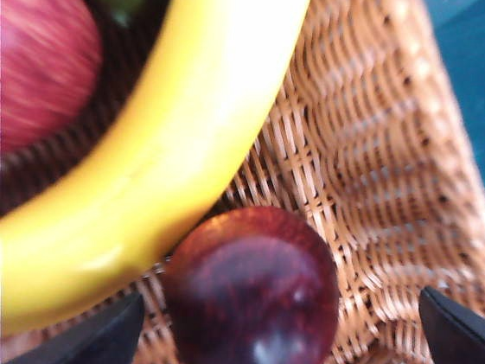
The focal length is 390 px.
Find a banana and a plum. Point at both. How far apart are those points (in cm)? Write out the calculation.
Banana: pixel (156, 171), depth ~ 12.0 cm
Plum: pixel (252, 301), depth ~ 11.1 cm
Difference in the image plane ~ 4.8 cm
Depth difference = 12.0 - 11.1 = 0.9 cm
Total distance = sqrt(difference in the image plane**2 + depth difference**2) = sqrt(4.8**2 + 0.9**2) = 4.9 cm
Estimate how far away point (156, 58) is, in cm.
12.5
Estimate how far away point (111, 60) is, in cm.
15.4
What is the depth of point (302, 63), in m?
0.165
